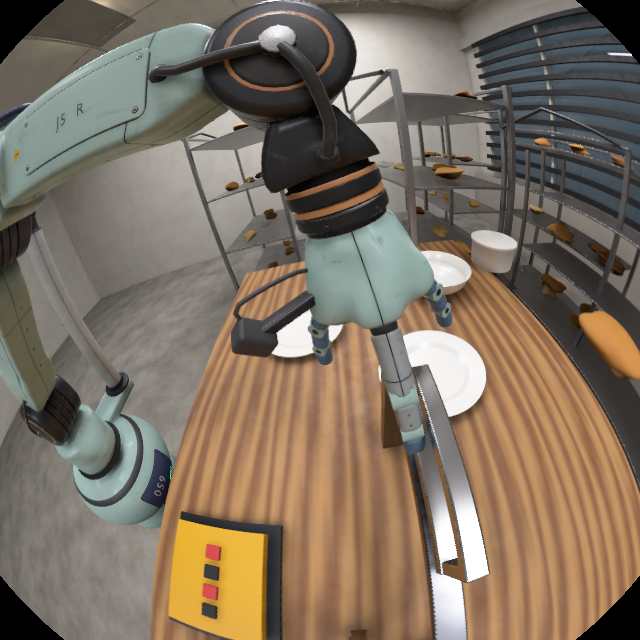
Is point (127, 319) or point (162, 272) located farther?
point (162, 272)

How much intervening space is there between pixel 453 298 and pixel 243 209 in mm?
3944

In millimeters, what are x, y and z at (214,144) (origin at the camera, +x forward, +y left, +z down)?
(1438, 809, -1346)

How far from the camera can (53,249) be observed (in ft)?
10.081

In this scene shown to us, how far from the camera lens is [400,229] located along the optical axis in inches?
5.32

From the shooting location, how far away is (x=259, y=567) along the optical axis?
0.778 ft

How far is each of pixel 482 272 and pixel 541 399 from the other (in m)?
0.576

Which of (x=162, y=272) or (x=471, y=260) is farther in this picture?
(x=162, y=272)

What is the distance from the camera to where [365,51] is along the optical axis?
209.7cm

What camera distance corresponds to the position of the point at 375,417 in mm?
477

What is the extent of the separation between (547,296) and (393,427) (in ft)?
6.119

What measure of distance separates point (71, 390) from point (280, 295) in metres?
0.763

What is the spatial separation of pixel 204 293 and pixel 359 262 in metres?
3.418

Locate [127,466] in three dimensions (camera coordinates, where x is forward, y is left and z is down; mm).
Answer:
(373, 443, 337)

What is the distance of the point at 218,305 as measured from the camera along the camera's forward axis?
2.766 meters

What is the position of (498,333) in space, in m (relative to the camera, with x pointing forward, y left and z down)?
(0.566, -0.500, 0.038)

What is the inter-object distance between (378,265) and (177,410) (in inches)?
79.54

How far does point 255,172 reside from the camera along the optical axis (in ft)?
11.125

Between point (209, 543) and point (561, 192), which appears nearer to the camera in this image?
point (209, 543)

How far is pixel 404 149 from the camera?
2.447 ft

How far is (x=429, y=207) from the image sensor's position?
3.771 metres

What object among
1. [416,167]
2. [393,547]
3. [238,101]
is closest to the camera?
[238,101]

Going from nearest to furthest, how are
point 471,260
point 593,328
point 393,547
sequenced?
point 393,547 → point 593,328 → point 471,260
